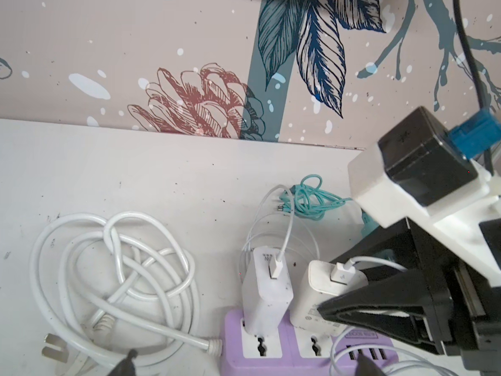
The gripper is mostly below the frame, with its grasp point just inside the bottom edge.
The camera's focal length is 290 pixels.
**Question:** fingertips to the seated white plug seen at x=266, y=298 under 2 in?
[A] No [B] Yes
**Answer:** A

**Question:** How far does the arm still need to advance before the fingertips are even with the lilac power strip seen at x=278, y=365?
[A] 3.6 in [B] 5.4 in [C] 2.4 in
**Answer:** A

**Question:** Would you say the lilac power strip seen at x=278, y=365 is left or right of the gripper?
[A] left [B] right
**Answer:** B

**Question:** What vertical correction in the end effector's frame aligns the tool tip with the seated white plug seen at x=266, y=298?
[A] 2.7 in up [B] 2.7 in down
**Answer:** B

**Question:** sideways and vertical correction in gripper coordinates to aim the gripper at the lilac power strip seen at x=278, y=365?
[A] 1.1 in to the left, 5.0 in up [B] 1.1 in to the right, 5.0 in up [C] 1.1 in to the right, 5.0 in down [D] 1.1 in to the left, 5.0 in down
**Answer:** C

